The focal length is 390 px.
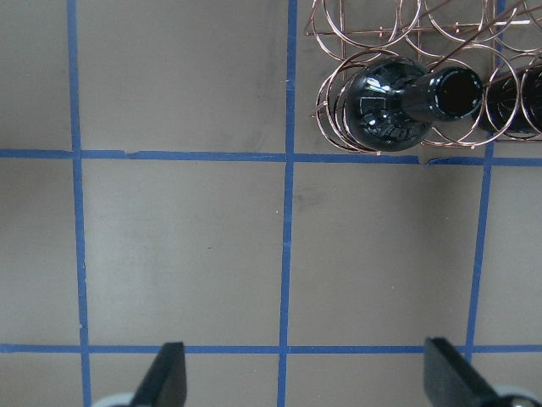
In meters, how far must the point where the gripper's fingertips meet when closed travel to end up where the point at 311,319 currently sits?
0.34

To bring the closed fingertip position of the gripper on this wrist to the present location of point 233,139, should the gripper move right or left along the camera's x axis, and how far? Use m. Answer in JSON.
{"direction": "left", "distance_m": 0.060}

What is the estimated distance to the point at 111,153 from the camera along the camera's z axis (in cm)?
44.9

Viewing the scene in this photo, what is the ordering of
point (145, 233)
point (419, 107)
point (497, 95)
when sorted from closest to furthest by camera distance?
point (419, 107)
point (497, 95)
point (145, 233)

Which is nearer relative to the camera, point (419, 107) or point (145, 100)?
point (419, 107)

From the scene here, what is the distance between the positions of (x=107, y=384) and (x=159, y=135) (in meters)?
0.32

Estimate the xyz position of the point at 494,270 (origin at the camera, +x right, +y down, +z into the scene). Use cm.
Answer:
(27.1, 8.7, 48.5)

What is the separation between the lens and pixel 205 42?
0.43 meters

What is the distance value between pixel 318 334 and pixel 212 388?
15.2cm

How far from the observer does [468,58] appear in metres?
0.45

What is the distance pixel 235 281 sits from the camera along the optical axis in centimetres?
47.6

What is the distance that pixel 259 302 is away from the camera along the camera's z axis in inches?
18.96

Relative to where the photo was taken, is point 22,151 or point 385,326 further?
point 385,326

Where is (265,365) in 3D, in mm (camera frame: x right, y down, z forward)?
(-13, 208, 494)

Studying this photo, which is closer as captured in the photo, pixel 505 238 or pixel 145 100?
pixel 145 100

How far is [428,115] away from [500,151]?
0.998 feet

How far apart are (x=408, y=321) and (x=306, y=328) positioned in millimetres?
129

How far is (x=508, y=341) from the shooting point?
50.0cm

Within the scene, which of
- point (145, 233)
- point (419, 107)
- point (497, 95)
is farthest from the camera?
point (145, 233)

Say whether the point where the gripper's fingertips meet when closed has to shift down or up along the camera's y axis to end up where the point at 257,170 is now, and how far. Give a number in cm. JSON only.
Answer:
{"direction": "up", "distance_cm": 9.6}

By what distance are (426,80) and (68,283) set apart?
17.72 inches

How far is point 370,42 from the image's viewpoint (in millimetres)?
441

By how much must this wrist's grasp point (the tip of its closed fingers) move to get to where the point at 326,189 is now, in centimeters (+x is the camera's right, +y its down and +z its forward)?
(4.9, -7.4, 30.4)

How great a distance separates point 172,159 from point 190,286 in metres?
0.15

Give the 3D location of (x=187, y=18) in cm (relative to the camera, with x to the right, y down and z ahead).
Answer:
(-9.7, -20.1, 43.1)

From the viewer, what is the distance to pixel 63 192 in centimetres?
45.4

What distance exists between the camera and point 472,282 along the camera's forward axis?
0.49 meters
